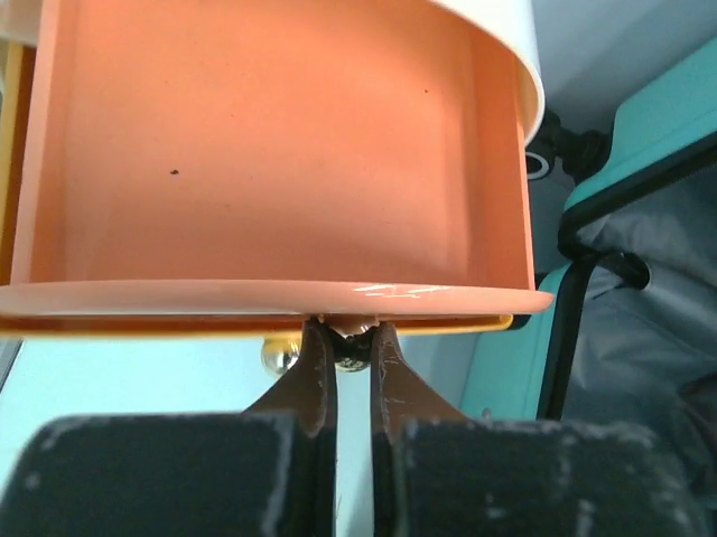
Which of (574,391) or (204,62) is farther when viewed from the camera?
(574,391)

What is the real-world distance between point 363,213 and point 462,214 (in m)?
0.052

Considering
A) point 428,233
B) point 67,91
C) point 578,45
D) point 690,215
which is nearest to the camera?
point 67,91

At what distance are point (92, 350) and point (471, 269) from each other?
249mm

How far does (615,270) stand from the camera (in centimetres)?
38.6

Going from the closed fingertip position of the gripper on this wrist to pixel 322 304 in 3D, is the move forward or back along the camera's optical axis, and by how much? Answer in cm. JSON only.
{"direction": "back", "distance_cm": 4.2}

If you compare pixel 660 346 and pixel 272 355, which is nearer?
pixel 272 355

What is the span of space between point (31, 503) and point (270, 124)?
147mm

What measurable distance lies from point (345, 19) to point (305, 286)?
12.6cm

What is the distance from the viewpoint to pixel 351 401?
366 millimetres

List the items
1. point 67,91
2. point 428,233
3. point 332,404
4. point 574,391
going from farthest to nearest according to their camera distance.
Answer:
point 574,391
point 428,233
point 67,91
point 332,404

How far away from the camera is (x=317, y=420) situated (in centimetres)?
6.9

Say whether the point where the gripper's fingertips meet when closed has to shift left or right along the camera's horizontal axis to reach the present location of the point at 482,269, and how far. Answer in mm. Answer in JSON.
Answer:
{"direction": "right", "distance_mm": 58}

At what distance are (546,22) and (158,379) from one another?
1.259ft

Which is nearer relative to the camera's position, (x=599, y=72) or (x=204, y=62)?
(x=204, y=62)

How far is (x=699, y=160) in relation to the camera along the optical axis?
10.23 inches

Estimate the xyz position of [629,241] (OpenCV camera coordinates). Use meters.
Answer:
(0.259, -0.030, 0.421)

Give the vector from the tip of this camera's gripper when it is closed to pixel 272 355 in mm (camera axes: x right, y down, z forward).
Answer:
(-40, 21, 55)

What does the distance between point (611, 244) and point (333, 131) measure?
1.170 ft

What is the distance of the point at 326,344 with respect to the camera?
0.116 metres

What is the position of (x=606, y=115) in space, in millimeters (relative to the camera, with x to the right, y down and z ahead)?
(221, -142, 392)

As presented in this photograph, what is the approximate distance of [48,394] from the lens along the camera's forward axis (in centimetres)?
27.3

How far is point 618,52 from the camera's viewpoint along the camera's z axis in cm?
33.4

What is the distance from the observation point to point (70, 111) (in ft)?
0.439

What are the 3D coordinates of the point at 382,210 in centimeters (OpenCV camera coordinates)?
(0.8, -2.5, 17.9)

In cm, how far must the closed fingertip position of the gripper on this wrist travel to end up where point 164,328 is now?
6.7

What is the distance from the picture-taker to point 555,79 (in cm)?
37.5
